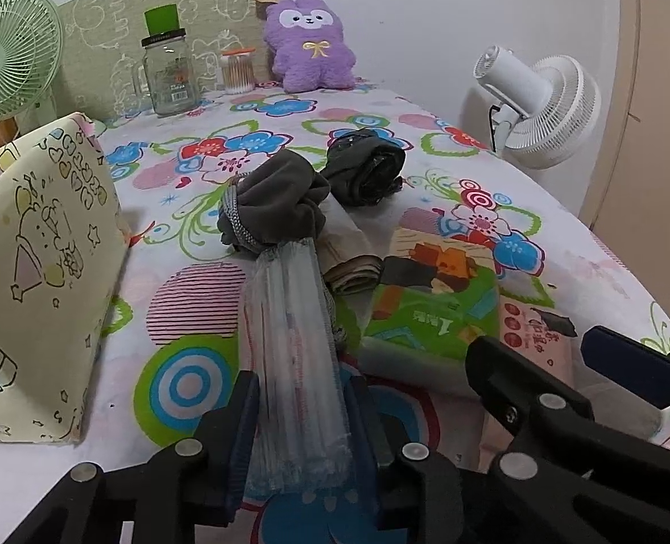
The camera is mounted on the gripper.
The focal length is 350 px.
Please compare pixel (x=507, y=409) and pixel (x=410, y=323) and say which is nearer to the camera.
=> pixel (x=507, y=409)
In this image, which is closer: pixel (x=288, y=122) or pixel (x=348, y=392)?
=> pixel (x=348, y=392)
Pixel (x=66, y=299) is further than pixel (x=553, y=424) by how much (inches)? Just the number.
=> 2.3
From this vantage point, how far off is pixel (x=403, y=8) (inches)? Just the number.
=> 22.4
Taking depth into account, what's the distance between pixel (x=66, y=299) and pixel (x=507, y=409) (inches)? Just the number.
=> 6.5
